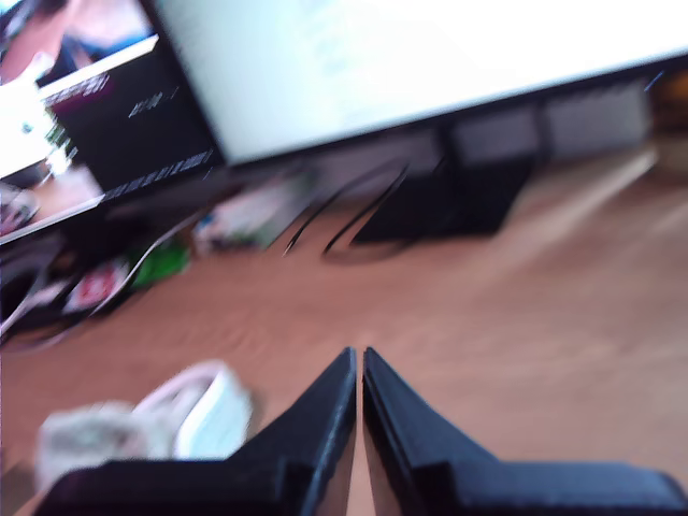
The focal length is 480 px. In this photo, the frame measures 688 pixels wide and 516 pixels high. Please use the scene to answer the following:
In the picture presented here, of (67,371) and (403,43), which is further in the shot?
(67,371)

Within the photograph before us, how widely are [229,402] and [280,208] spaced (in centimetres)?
40.6

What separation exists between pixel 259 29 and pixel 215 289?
0.313m

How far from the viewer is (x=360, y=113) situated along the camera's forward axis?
515 mm

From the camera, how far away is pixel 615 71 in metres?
0.376

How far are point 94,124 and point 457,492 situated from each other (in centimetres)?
73.5

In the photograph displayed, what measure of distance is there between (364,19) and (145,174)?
15.60 inches

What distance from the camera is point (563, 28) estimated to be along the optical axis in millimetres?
378

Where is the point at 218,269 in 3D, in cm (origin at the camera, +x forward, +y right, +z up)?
(69.3, -18.9, -1.2)

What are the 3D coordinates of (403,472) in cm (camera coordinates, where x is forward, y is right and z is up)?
(7.8, 0.8, -3.4)

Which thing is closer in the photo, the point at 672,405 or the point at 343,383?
the point at 343,383

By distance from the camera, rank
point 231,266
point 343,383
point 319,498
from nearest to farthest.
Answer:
point 319,498 < point 343,383 < point 231,266

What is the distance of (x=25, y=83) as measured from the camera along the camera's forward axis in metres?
0.640

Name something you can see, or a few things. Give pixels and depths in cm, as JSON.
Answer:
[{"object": "towel", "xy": [151, 425], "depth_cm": 32.5}]

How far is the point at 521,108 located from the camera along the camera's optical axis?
1.413 ft

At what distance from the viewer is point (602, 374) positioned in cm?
28.3

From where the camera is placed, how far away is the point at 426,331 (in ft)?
1.255

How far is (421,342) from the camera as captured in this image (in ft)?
1.224
